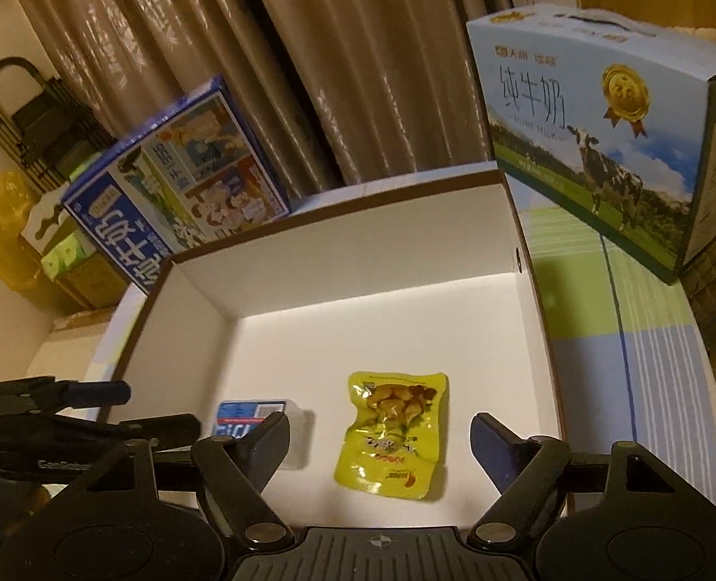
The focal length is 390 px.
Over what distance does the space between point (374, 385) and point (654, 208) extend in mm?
283

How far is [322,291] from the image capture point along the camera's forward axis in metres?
0.41

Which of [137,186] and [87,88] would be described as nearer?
[137,186]

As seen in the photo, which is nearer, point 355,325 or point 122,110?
point 355,325

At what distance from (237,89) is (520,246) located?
1380 millimetres

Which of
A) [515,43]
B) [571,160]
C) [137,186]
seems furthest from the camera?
[137,186]

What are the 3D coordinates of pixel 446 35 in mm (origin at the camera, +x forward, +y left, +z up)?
(1031, -262, 816)

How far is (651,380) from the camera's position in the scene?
238 millimetres

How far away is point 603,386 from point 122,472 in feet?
1.01

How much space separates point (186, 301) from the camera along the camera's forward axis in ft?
1.33

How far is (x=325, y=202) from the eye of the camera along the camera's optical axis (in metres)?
0.56

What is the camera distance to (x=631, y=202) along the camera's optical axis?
0.915ft

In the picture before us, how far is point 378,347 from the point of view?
0.36 meters

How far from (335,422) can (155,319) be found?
0.680 feet

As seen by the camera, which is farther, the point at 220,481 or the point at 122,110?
the point at 122,110

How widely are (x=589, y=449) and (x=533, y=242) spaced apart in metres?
0.22

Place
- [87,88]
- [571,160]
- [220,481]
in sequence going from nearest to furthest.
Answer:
[220,481]
[571,160]
[87,88]

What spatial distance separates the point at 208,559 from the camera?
46 mm

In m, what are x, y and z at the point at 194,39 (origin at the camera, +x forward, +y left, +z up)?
(1.180, 0.631, 0.971)

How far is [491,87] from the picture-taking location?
0.38 meters

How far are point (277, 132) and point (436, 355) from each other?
4.349 ft

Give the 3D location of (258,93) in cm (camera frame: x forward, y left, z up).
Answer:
(130.1, 37.7, 74.0)

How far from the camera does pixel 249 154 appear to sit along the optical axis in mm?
493
